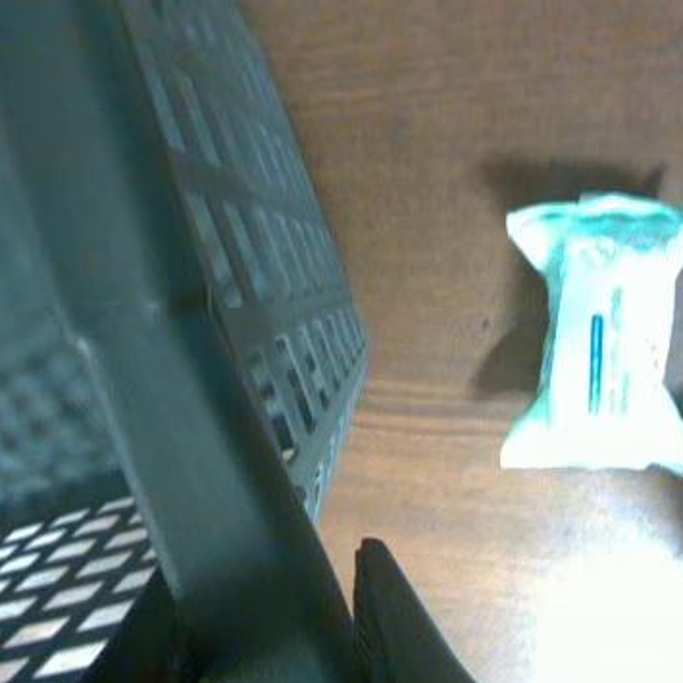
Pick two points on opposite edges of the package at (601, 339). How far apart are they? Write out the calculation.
True span ≈ 12.3 cm
Endpoints: (596, 468), (608, 195)
Span in pixels = √((608 - 596)² + (468 - 195)²) = 273 px
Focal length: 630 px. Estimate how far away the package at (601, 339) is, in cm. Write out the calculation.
Depth = focal length × true span / span in pixels = 630 × 12.3 / 273 = 28.4 cm
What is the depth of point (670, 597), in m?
0.313
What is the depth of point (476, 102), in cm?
30.4
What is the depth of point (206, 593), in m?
0.068
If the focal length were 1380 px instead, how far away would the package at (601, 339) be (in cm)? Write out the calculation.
Depth = focal length × true span / span in pixels = 1380 × 12.3 / 273 = 62.2 cm
